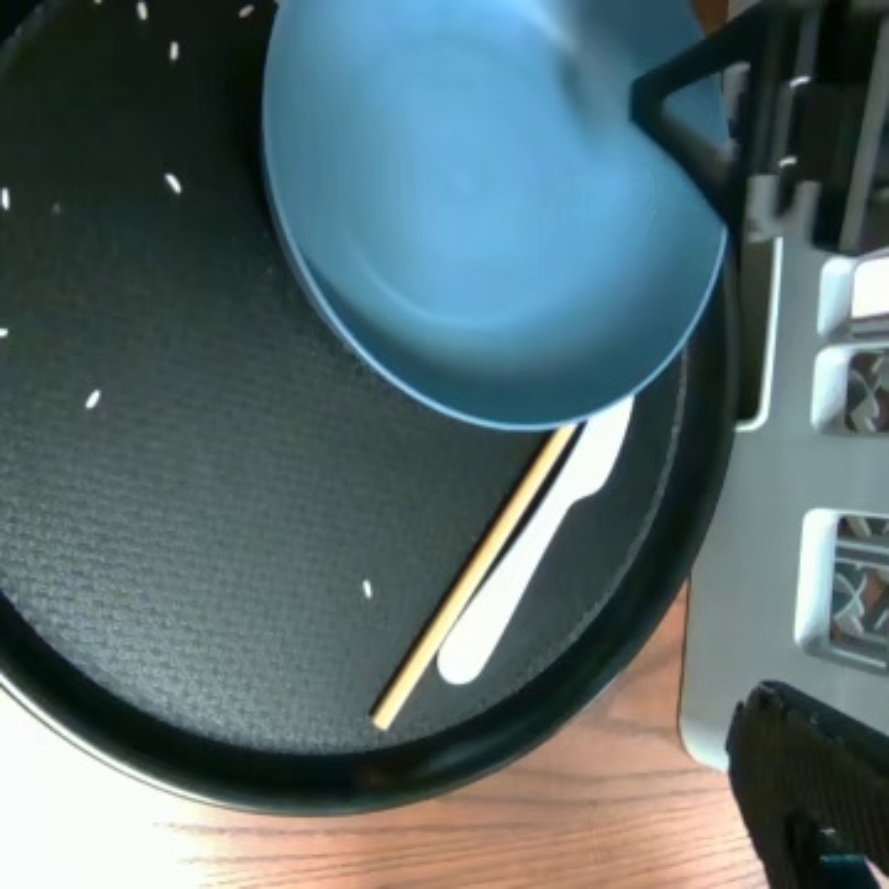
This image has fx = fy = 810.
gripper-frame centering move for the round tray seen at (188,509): left by 2.4 in, down by 3.0 in
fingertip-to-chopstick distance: 9.7 in
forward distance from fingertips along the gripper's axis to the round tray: 7.1 in
